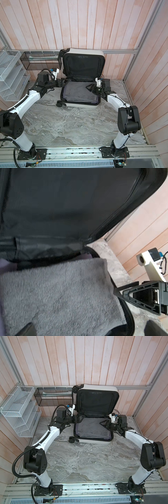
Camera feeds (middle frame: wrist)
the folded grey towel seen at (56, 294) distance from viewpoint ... 28 cm
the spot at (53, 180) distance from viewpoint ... 22 cm
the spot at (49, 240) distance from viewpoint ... 36 cm
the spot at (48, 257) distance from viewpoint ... 38 cm
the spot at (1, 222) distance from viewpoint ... 24 cm
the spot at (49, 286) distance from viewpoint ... 28 cm
